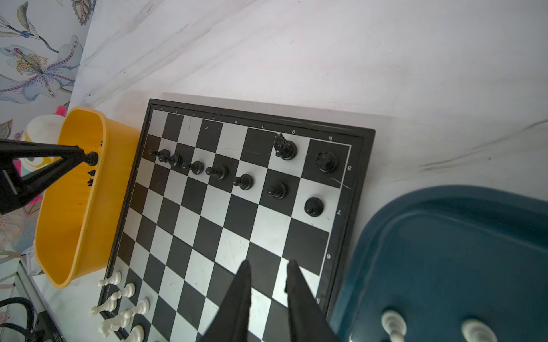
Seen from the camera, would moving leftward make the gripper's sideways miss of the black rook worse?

yes

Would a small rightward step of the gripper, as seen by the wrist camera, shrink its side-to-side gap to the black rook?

yes

